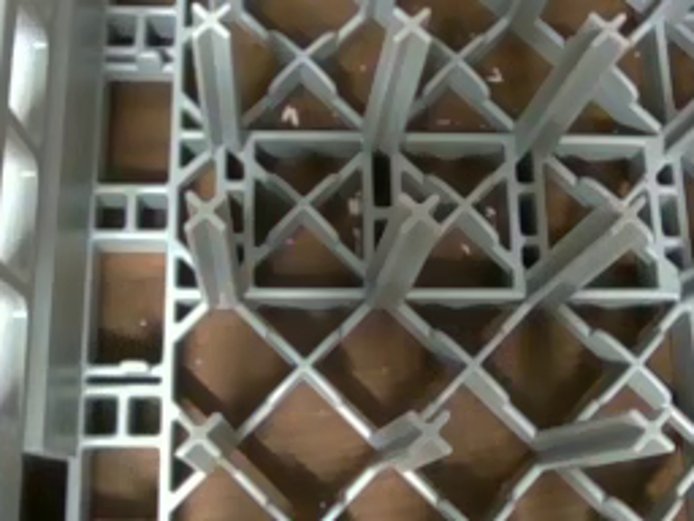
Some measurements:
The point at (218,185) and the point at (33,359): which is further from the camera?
point at (218,185)
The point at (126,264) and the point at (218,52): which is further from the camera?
point at (126,264)
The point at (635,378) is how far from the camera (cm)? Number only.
28.5
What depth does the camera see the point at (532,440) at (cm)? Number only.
28.4
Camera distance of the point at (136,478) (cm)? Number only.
27.8
